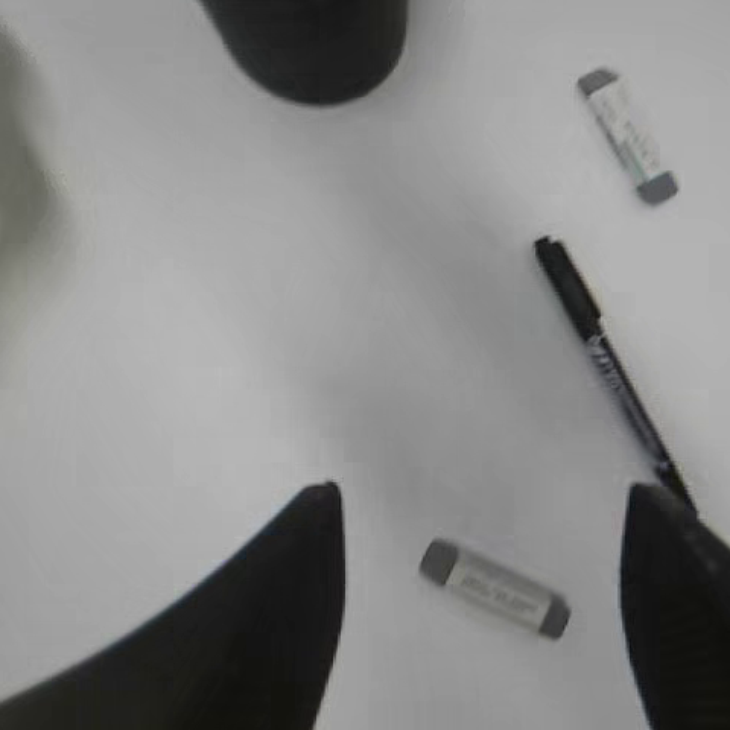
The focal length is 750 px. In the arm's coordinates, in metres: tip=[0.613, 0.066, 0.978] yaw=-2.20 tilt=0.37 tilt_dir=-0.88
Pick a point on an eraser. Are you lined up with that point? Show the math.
Eraser: pixel (487, 584)
Where the gripper would land: (426, 407)
Offset right in the image ≈ 0.026 m
Offset up in the image ≈ -0.074 m
Image right, in the arm's axes = (cos(yaw), sin(yaw)) = (cos(-2.20), sin(-2.20)) = (-0.589, -0.808)
Image up, in the arm's axes = (-sin(yaw), cos(yaw)) = (0.808, -0.589)
Move = offset right * image right + offset up * image up = 0.026 * (-0.589, -0.808) + (-0.074) * (0.808, -0.589) = (-0.075, 0.023) m
Target = tip + move = (0.613, 0.066) + (-0.075, 0.023) = (0.538, 0.089) m
Length of the move = sqrt((-0.075)^2 + 0.023^2) = 0.078 m
Lined up (within 0.02 m)? 0.078 >= 0.02, so no
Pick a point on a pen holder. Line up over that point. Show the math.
Pen holder: pixel (315, 52)
Where the gripper would land: (426, 407)
Offset right in the image ≈ -0.042 m
Offset up in the image ≈ 0.129 m
Image right, in the arm's axes = (cos(yaw), sin(yaw)) = (cos(-2.20), sin(-2.20)) = (-0.589, -0.808)
Image up, in the arm's axes = (-sin(yaw), cos(yaw)) = (0.808, -0.589)
Move = offset right * image right + offset up * image up = -0.042 * (-0.589, -0.808) + 0.129 * (0.808, -0.589) = (0.129, -0.042) m
Target = tip + move = (0.613, 0.066) + (0.129, -0.042) = (0.742, 0.024) m
Length of the move = sqrt(0.129^2 + (-0.042)^2) = 0.136 m
Already lined up (within 0.02 m)? 0.136 >= 0.02, so no
